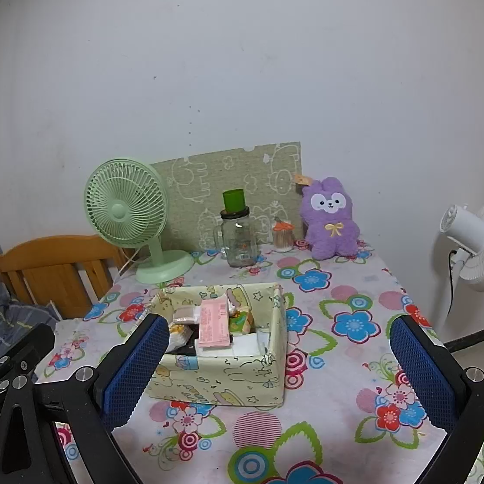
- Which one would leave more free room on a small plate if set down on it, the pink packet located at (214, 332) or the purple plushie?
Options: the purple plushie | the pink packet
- the pink packet
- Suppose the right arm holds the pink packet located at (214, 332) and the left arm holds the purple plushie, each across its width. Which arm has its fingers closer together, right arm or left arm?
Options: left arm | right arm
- right arm
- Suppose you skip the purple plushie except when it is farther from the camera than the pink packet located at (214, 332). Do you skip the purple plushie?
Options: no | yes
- no
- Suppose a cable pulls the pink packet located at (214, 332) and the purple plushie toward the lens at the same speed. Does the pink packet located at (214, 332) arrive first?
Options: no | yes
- yes
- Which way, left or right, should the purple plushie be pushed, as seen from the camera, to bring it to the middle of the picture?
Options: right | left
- left
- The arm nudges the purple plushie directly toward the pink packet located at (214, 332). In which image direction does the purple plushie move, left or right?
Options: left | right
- left
